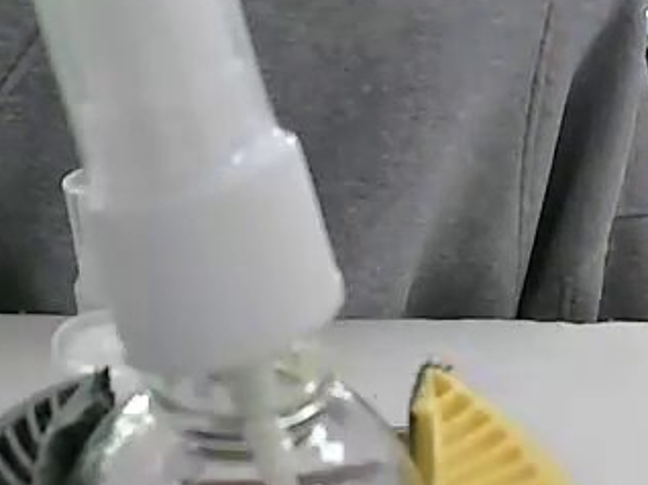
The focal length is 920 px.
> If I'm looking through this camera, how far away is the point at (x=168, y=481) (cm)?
13.0 cm.
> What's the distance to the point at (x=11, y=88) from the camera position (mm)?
423 mm.
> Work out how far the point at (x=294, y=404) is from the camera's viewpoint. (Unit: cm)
13.4 cm.
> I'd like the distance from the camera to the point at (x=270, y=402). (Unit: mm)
131 mm.
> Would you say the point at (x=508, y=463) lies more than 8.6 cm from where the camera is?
Yes.
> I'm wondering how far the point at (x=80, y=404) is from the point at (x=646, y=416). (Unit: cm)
36.7 cm.
